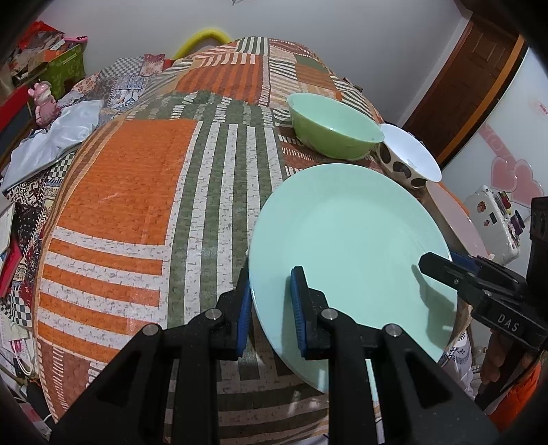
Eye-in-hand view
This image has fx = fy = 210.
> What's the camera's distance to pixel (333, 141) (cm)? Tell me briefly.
Close to 22.5 centimeters.
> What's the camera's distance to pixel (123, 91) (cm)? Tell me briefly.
Close to 56.9 centimeters.
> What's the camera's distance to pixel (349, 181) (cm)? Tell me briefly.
Close to 17.8 centimeters.
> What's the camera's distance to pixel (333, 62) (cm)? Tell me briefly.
Close to 131.8 centimeters.
